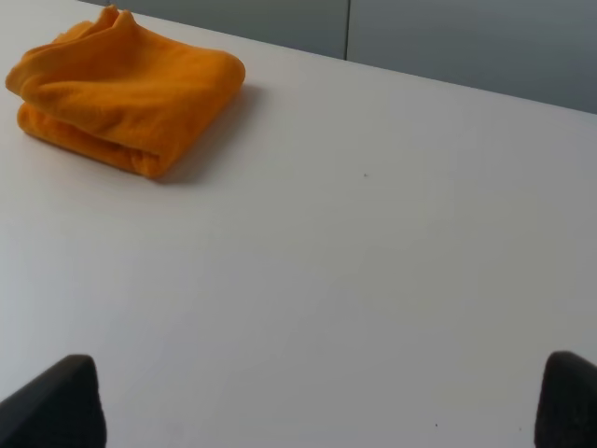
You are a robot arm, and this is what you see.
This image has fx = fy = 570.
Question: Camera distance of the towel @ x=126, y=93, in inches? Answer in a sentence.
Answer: In this image, the depth of the towel @ x=126, y=93 is roughly 20.2 inches.

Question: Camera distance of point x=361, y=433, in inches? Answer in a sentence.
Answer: In this image, the depth of point x=361, y=433 is roughly 15.0 inches.

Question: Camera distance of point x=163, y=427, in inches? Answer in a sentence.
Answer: In this image, the depth of point x=163, y=427 is roughly 14.7 inches.

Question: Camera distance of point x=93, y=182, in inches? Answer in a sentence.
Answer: In this image, the depth of point x=93, y=182 is roughly 19.9 inches.

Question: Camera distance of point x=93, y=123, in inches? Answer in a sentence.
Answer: In this image, the depth of point x=93, y=123 is roughly 19.4 inches.

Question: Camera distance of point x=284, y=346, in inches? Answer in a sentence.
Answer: In this image, the depth of point x=284, y=346 is roughly 16.4 inches.

